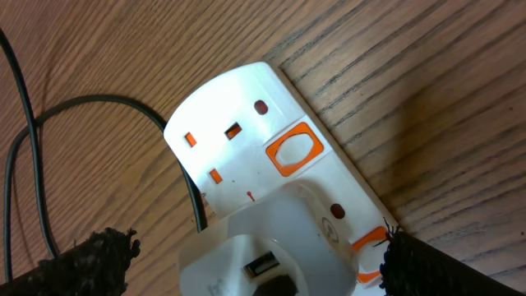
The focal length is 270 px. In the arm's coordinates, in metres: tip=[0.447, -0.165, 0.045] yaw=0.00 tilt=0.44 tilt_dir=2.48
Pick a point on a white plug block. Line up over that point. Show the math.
White plug block: pixel (288, 209)
Spot straight below the gripper: (259, 244)
Gap right in the picture ≈ 0.010 m
Gap up in the picture ≈ 0.015 m
Picture right, in the arm's axes = (cos(yaw), sin(yaw)) = (cos(0.00), sin(0.00)) = (1.000, 0.000)
Picture up, in the arm's axes = (-sin(yaw), cos(yaw)) = (0.000, 1.000)
Move = gap right * picture right + gap up * picture up = 0.010 * (1.000, 0.000) + 0.015 * (0.000, 1.000) = (0.010, 0.015) m
Goal = tip + move = (0.447, -0.165) + (0.010, 0.015) = (0.457, -0.150) m
Distance to move = sqrt(0.010^2 + 0.015^2) = 0.018 m
Lined up to begin with (within 0.02 m)? 0.018 < 0.02, so yes
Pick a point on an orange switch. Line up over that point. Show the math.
Orange switch: pixel (289, 150)
Spot straight below the gripper: (259, 244)
Gap right in the picture ≈ 0.003 m
Gap up in the picture ≈ 0.030 m
Picture right, in the arm's axes = (cos(yaw), sin(yaw)) = (cos(0.00), sin(0.00)) = (1.000, 0.000)
Picture up, in the arm's axes = (-sin(yaw), cos(yaw)) = (0.000, 1.000)
Move = gap right * picture right + gap up * picture up = 0.003 * (1.000, 0.000) + 0.030 * (0.000, 1.000) = (0.003, 0.030) m
Goal = tip + move = (0.447, -0.165) + (0.003, 0.030) = (0.450, -0.135) m
Distance to move = sqrt(0.003^2 + 0.030^2) = 0.030 m
Lined up to begin with (within 0.02 m)? 0.030 >= 0.02, so no
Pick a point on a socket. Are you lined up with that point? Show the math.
Socket: pixel (239, 108)
Spot straight below the gripper: (259, 244)
Gap right in the picture ≈ -0.020 m
Gap up in the picture ≈ 0.047 m
Picture right, in the arm's axes = (cos(yaw), sin(yaw)) = (cos(0.00), sin(0.00)) = (1.000, 0.000)
Picture up, in the arm's axes = (-sin(yaw), cos(yaw)) = (0.000, 1.000)
Move = gap right * picture right + gap up * picture up = -0.020 * (1.000, 0.000) + 0.047 * (0.000, 1.000) = (-0.020, 0.047) m
Goal = tip + move = (0.447, -0.165) + (-0.020, 0.047) = (0.427, -0.118) m
Distance to move = sqrt((-0.020)^2 + 0.047^2) = 0.051 m
Lined up (within 0.02 m)? 0.051 >= 0.02, so no
